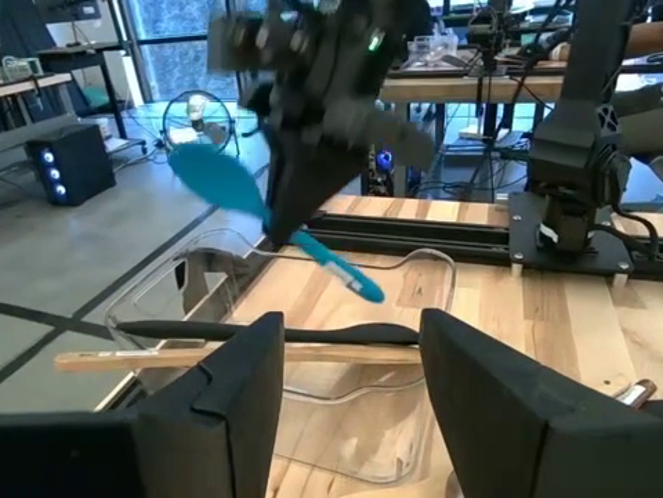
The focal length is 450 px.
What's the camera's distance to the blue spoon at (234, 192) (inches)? 12 in
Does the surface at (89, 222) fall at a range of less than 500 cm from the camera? yes
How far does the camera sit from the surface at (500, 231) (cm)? 59 cm
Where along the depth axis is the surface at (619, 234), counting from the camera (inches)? 21 in
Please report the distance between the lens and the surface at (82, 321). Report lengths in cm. 193 cm
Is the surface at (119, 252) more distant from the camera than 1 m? yes
